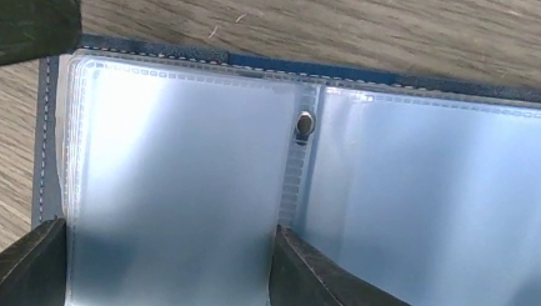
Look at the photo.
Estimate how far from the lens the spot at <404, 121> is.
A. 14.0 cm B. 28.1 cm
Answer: A
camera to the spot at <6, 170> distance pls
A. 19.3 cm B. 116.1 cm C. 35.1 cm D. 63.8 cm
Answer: A
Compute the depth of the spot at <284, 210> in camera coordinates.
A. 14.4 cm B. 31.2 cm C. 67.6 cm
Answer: A
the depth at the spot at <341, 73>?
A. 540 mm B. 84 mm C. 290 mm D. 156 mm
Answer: D
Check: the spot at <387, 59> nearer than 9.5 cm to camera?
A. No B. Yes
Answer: A
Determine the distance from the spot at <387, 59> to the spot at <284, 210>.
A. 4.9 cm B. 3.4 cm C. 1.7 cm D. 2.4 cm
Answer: A
